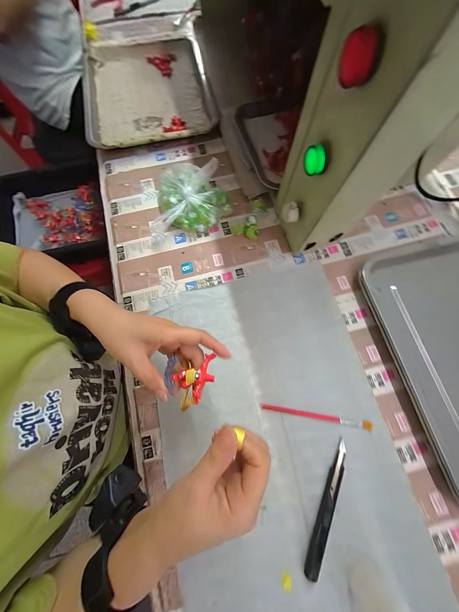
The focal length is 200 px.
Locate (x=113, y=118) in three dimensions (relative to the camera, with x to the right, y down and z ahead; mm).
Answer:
(-246, -399, 419)

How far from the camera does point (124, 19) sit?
513 mm

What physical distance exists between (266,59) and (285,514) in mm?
846

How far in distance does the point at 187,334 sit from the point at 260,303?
15.6cm

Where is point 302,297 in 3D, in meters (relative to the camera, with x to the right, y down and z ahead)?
(0.120, -0.015, 0.324)

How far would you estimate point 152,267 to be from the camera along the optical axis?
1.112ft

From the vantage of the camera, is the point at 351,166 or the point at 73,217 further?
the point at 73,217

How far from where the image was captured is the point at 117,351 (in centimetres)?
19.5

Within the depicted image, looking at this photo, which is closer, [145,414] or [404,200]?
[145,414]

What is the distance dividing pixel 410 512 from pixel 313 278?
331 millimetres

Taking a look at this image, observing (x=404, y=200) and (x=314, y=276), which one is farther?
(x=404, y=200)

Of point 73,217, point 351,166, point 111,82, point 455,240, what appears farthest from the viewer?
point 73,217

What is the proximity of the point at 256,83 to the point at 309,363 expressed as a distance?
561 millimetres

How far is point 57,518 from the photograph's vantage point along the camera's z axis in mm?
190

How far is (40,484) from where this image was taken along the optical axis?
0.179 metres

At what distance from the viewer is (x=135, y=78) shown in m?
0.457

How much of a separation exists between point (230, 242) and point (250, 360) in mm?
206

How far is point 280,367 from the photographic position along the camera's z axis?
0.299 meters

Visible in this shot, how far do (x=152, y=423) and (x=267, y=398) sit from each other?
16.7 cm

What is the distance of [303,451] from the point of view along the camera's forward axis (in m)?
0.269

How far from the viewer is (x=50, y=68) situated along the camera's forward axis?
0.622 m

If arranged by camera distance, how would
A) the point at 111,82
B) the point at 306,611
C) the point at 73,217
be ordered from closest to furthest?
1. the point at 306,611
2. the point at 111,82
3. the point at 73,217

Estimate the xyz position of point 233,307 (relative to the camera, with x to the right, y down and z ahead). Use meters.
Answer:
(0.006, 0.002, 0.321)
